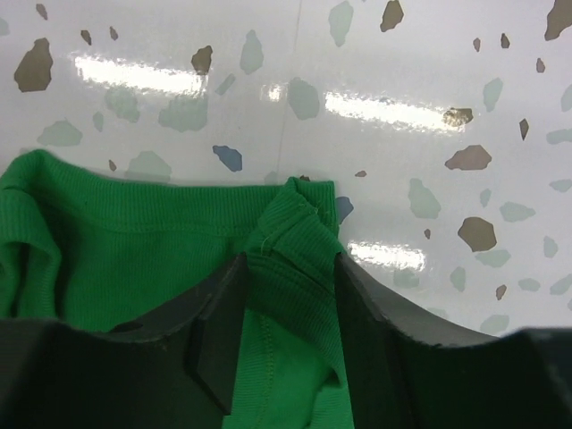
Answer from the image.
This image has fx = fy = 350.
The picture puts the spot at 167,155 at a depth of 16 cm.
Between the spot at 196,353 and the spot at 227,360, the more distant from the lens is the spot at 227,360.
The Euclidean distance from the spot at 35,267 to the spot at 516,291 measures 24 cm.
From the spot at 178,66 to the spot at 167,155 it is 4 cm.
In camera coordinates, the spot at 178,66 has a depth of 15 cm.
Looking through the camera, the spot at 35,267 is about 16 cm away.
